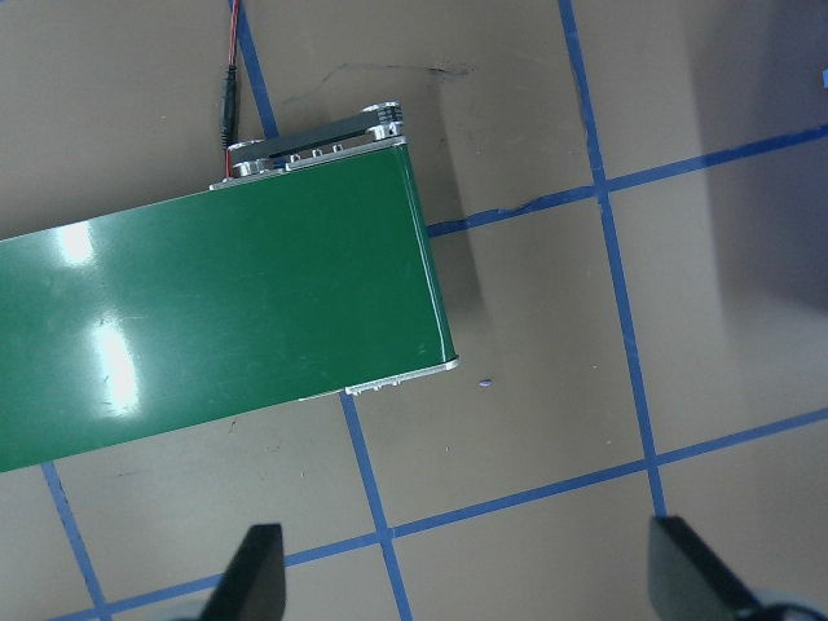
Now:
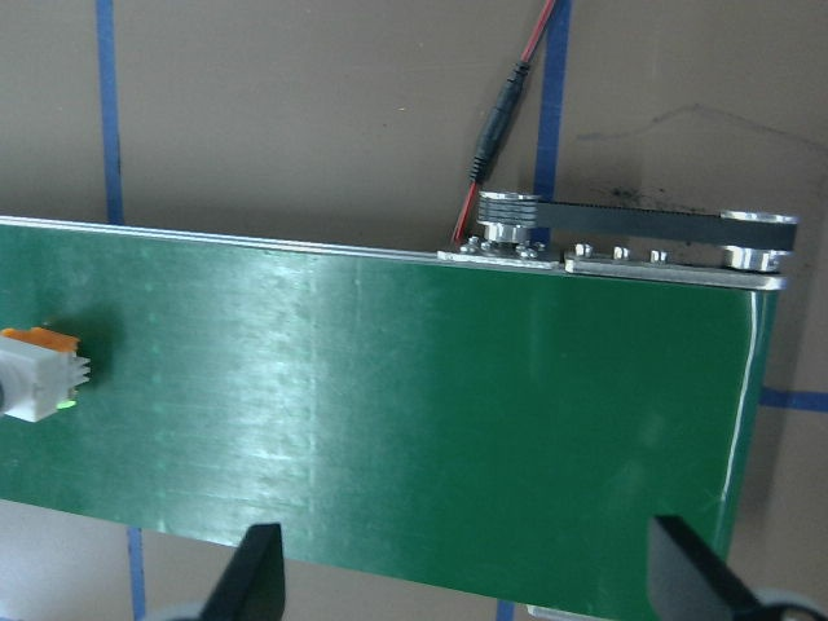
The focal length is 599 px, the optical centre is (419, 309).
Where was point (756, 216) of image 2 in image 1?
[377, 106]
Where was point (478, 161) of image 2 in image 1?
[224, 134]
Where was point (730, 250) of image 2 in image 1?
[372, 130]
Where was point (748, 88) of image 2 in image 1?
[368, 46]
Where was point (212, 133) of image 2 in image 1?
[30, 172]
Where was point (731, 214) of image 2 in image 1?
[363, 109]
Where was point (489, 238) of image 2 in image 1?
[244, 174]
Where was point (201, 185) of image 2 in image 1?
[32, 212]
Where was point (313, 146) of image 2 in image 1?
[109, 159]
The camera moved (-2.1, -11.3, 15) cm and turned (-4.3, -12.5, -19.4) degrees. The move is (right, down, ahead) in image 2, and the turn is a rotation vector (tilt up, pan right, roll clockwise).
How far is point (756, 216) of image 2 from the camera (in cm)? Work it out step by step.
Same point in image 1: (377, 106)
Lens distortion: small
Corrected for the turn = (377, 106) rotated by (4.3, 12.5, 19.4) degrees = (588, 70)
Disparity in x = 588 - 756 = -168 px
Pixels from centre = 588 - 419 = 169 px
Depth = (focal length * move right - pixels from centre * move ahead) / disparity = (599 * (-2.1) - 169 * 15) / (-168) = (-1257.9 - 2535) / (-168) = -3792.9 / (-168) = 22.6 cm
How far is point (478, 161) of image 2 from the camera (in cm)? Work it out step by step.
Same point in image 1: (224, 134)
Lens distortion: small
Corrected for the turn = (224, 134) rotated by (4.3, 12.5, 19.4) degrees = (430, 58)
Disparity in y = 58 - 161 = -103 px
Pixels from centre = 58 - 309 = -251 px
Depth = (focal length * move down - pixels from centre * move ahead) / disparity = (599 * (-11.3) - (-251) * 15) / (-103) = (-6768.7 - (-3765)) / (-103) = -3003.7 / (-103) = 29.2 cm
